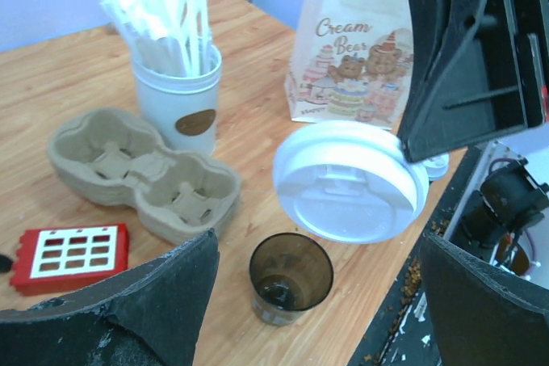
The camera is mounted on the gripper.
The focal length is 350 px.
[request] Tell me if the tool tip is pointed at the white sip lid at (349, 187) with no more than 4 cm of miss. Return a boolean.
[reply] True
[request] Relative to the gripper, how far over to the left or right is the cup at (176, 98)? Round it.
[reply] 18 cm to the left, approximately.
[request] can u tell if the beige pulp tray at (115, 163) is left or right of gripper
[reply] Left, as far as I can tell.
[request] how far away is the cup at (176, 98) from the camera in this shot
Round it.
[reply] Estimated at 42 cm.
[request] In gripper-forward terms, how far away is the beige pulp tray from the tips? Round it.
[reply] Around 22 cm forward.
